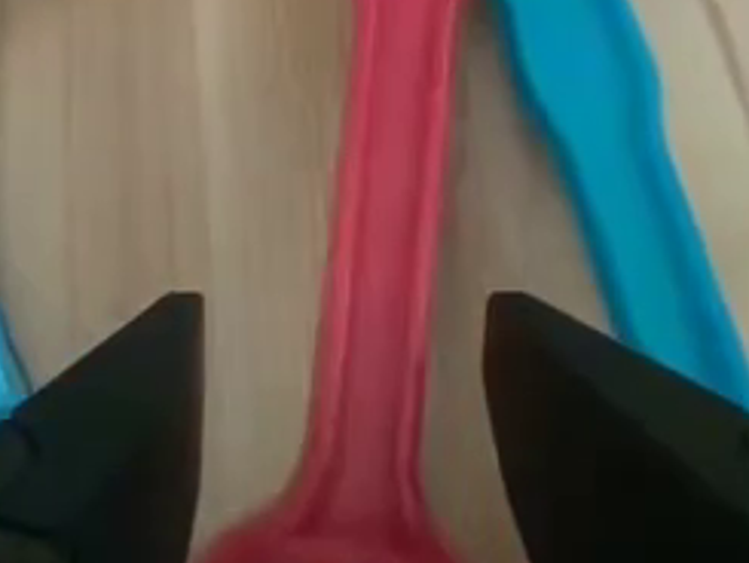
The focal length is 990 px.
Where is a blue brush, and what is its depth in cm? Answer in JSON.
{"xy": [594, 114], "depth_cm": 15.3}
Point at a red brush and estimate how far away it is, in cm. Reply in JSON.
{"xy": [383, 136], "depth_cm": 14.5}
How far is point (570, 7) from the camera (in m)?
0.163
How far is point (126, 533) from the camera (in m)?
0.071
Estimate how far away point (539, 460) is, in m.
0.091
